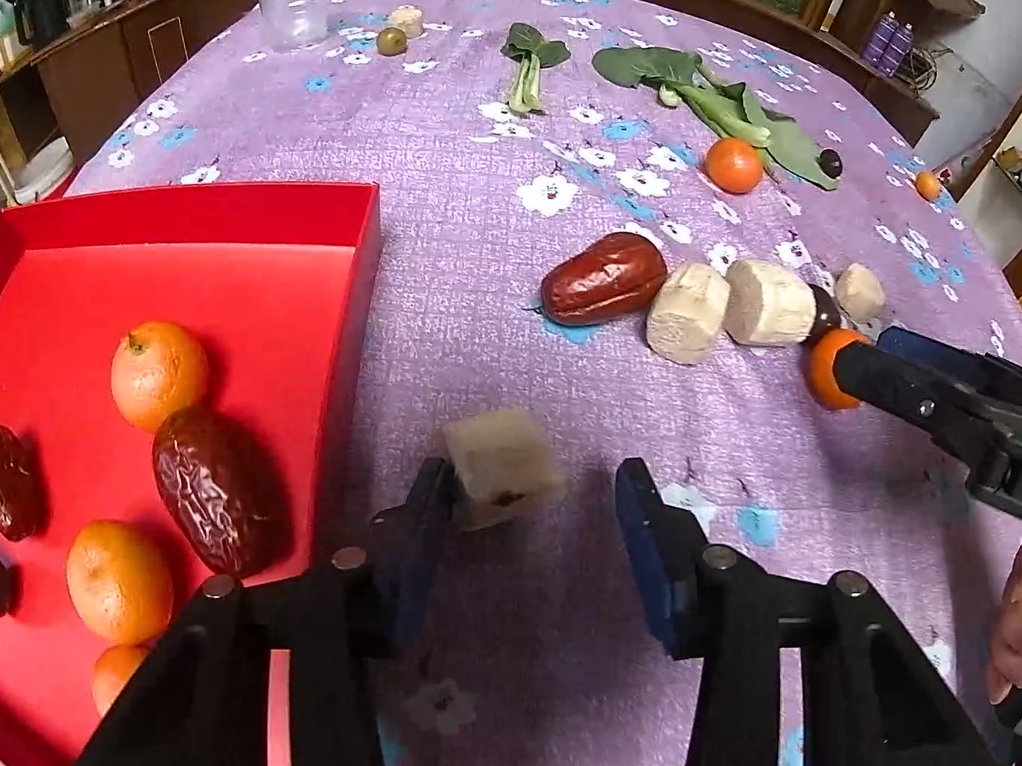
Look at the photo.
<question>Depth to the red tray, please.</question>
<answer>13.6 cm from the camera.</answer>
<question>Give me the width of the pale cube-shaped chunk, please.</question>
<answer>About 2.4 cm.</answer>
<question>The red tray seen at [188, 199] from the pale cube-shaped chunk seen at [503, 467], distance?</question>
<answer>Looks like 16.0 cm.</answer>
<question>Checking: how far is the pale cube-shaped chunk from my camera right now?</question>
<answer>Looks like 10.7 cm.</answer>
